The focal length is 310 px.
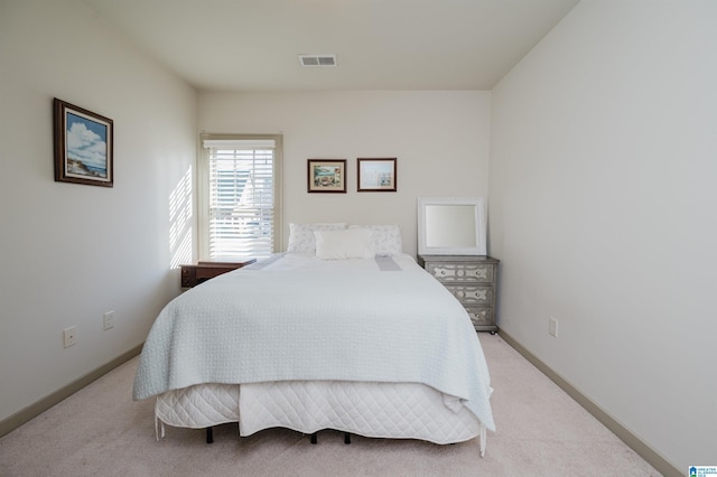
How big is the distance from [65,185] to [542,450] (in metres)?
3.11

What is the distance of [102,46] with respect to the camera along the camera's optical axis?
220 cm

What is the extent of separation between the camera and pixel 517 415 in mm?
1793

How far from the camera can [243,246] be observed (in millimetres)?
3561

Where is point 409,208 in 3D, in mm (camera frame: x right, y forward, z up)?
(580, 3502, 338)

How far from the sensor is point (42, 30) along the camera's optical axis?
1.78 metres

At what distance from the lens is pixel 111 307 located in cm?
232

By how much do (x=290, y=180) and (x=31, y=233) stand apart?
2.14 m

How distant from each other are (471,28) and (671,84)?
4.43 ft

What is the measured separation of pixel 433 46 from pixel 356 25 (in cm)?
68

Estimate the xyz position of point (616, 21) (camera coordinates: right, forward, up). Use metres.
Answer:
(1.44, 1.72, 1.21)

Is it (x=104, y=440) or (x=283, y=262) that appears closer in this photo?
(x=104, y=440)

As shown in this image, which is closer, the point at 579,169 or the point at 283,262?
the point at 579,169

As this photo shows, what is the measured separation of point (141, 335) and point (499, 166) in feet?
12.2

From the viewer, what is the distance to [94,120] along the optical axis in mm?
2117

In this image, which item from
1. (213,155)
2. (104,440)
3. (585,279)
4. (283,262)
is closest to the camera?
(104,440)

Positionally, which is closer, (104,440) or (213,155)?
(104,440)

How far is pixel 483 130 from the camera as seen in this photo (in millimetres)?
3447

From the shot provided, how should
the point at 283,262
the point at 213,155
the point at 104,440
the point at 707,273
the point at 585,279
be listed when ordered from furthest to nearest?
the point at 213,155 > the point at 283,262 > the point at 585,279 > the point at 104,440 > the point at 707,273

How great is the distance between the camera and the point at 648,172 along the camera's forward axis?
1.53 m

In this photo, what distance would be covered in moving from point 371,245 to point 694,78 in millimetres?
2250

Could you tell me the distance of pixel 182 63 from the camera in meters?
2.82

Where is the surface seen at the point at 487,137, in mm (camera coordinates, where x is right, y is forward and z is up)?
(1452, 3453, 1137)
